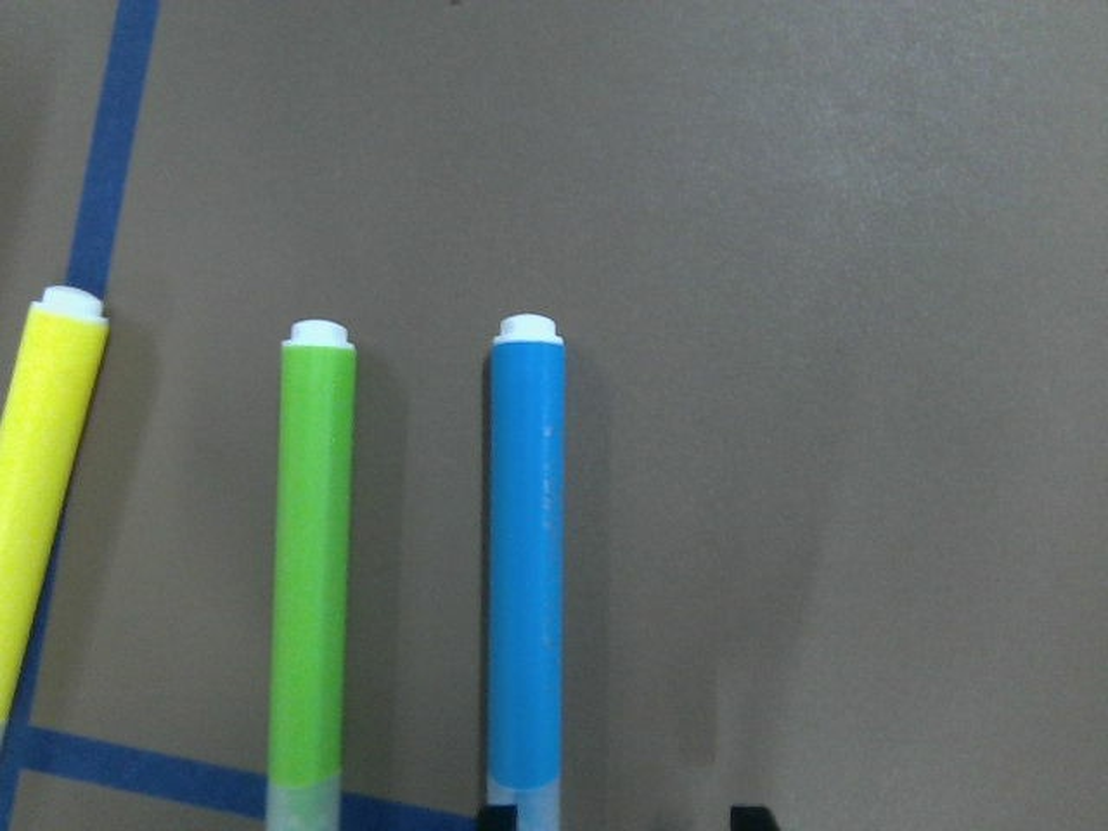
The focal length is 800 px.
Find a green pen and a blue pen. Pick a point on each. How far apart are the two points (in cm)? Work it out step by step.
Green pen: pixel (317, 355), depth ≈ 16.4 cm
Blue pen: pixel (528, 354), depth ≈ 15.8 cm
Gap in the image plane ≈ 4.4 cm
Depth gap = 16.4 - 15.8 = 0.6 cm
Distance = sqrt(gap in the image plane^2 + depth gap^2) = sqrt(4.4^2 + 0.6^2) = 4.4 cm
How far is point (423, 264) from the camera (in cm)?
17.3
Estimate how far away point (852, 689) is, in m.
0.17
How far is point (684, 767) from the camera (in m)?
0.17
